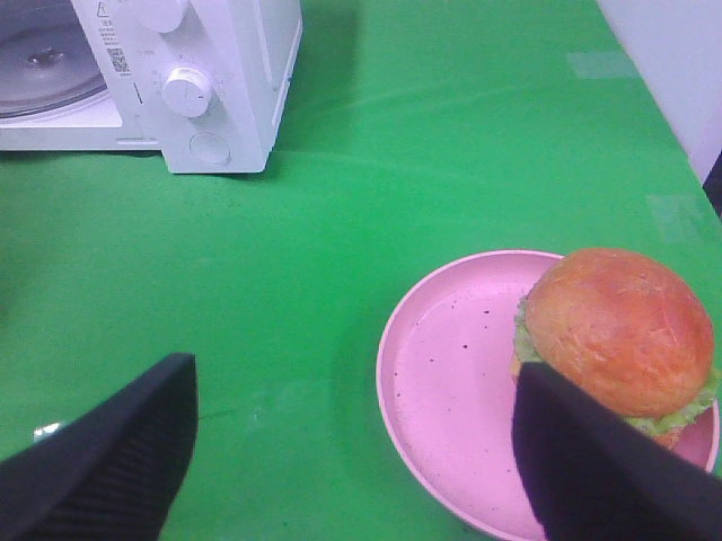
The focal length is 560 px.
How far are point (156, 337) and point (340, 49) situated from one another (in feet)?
1.405

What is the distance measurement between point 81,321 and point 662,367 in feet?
1.312

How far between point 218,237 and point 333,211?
0.338 feet

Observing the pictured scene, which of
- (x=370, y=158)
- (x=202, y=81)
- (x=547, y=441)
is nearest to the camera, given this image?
(x=547, y=441)

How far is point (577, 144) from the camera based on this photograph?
550 mm

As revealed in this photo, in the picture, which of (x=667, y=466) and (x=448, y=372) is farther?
(x=448, y=372)

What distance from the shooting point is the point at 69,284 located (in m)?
0.464

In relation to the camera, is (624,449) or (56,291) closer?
(624,449)

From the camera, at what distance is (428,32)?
708mm

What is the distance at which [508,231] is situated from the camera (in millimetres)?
480

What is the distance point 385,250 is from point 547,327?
6.87 inches

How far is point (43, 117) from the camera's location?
546mm

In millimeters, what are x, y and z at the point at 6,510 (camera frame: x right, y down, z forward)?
(-39, 29, 62)

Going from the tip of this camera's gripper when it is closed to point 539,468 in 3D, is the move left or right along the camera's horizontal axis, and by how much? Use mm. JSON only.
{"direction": "right", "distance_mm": 33}

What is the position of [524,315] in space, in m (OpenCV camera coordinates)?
(0.102, 0.040, 0.355)

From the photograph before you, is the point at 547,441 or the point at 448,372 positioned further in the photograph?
the point at 448,372

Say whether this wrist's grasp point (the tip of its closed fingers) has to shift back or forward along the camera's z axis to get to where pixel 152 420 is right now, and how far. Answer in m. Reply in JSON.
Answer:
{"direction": "back", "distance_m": 0.029}

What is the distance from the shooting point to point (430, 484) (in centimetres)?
32.8

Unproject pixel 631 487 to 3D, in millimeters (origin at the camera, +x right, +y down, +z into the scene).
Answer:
(36, 32, 76)

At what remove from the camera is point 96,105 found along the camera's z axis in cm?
55.6

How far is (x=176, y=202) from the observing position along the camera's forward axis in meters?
0.523

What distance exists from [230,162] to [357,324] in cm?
20.1

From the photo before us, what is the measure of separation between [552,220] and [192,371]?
0.426 meters

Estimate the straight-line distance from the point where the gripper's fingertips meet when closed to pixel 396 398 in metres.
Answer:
0.270

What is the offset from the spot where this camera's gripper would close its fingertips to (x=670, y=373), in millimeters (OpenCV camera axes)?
(163, 34, 181)

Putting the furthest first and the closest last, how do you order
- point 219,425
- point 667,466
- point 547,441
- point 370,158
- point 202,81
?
point 370,158 → point 202,81 → point 219,425 → point 547,441 → point 667,466

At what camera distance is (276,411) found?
0.381 m
